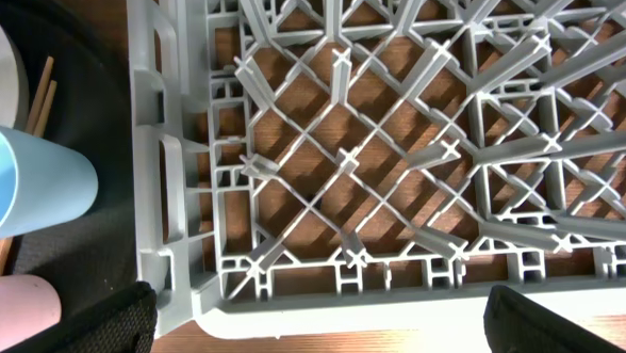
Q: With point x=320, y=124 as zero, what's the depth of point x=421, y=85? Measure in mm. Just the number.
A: -39
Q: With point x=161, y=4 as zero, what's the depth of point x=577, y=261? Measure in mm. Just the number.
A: 39
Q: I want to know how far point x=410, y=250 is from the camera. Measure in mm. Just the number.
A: 262
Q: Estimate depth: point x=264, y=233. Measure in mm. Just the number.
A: 262
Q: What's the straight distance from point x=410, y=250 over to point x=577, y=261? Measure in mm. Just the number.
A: 129
